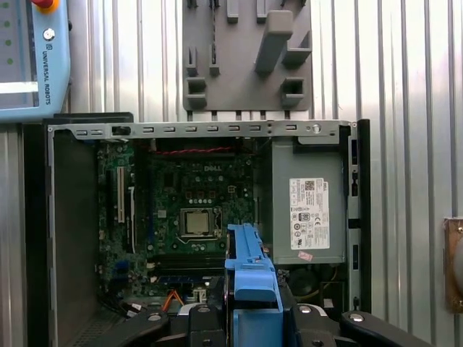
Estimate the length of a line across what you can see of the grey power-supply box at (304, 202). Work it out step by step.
Real span ≈ 11.8 cm
Edges: (304, 154), (304, 262)
Apparent span = 262 − 154 = 108 px
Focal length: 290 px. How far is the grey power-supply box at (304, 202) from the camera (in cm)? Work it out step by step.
Distance = focal length × real span / apparent span = 290 × 11.8 / 108 = 31.7 cm
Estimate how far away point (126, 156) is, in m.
0.448
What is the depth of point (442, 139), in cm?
47.0
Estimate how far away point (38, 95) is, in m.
0.425
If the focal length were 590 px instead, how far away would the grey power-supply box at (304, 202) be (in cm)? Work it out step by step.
Distance = focal length × real span / apparent span = 590 × 11.8 / 108 = 64.5 cm
